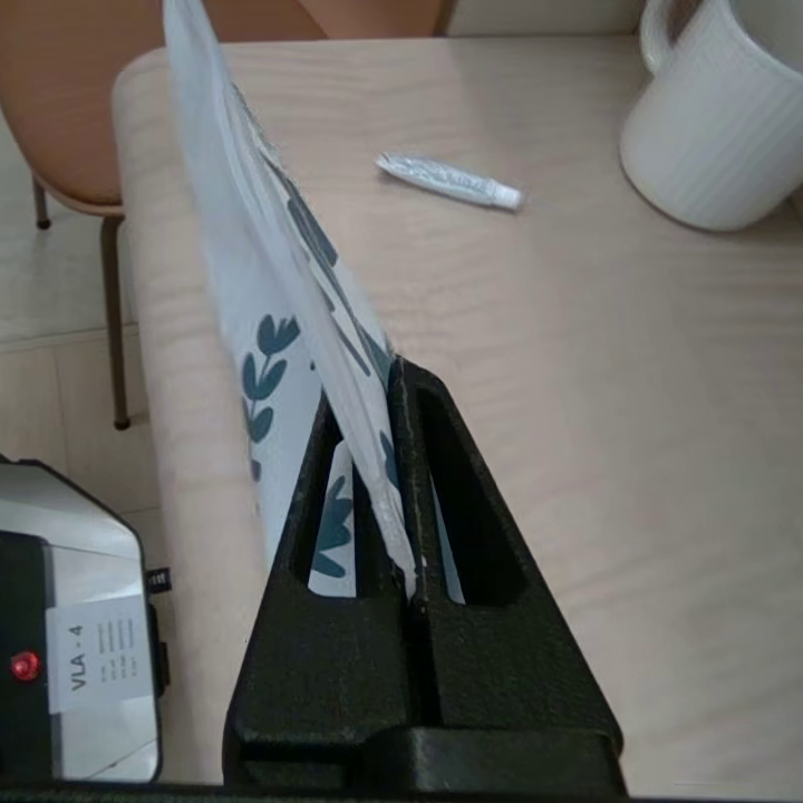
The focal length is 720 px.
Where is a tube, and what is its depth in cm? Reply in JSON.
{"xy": [448, 181], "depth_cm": 36.2}
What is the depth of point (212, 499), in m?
0.289
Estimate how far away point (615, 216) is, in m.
0.380
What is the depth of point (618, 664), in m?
0.279
